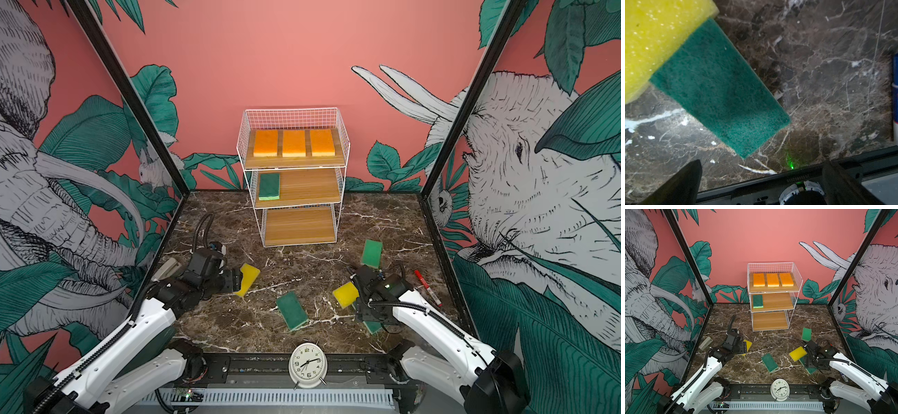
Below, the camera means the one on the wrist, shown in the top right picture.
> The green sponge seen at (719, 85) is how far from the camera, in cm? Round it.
11 cm from the camera.
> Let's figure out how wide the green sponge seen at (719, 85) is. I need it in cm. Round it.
It measures about 7 cm.
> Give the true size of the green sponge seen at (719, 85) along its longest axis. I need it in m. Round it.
Maybe 0.11 m.
